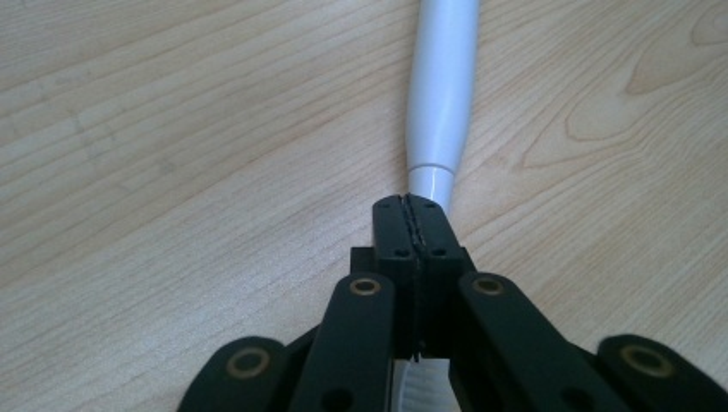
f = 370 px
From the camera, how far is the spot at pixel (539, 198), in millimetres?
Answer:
144
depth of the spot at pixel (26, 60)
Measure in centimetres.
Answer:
14.5
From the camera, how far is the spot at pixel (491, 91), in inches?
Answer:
6.3
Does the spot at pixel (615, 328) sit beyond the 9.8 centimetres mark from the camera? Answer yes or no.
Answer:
yes
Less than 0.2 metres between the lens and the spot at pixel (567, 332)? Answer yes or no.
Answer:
yes
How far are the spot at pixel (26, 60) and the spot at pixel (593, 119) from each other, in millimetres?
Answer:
233
